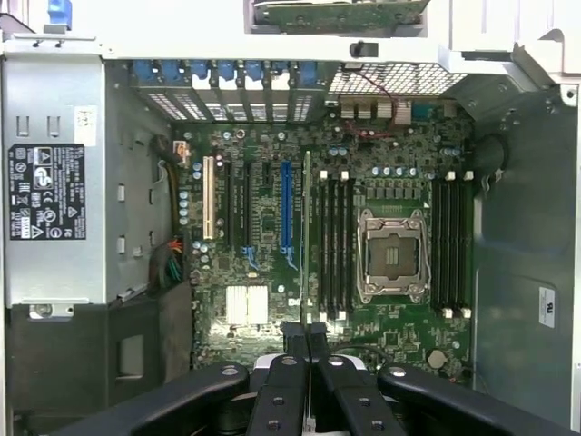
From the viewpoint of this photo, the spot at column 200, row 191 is 38.4 centimetres away.
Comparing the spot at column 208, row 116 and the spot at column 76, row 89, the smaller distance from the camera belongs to the spot at column 76, row 89.
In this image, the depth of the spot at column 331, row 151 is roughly 37.8 centimetres.
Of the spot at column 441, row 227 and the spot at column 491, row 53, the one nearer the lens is the spot at column 491, row 53.
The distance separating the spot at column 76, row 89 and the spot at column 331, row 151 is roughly 23.5 centimetres.
